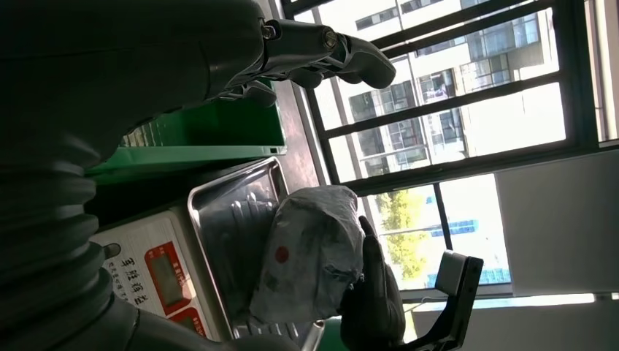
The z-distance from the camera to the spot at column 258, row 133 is 19.4 inches.
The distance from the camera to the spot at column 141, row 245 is 10.9 inches.
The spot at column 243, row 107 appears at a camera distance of 19.8 inches.
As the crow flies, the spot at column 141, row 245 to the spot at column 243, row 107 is 11.3 inches.
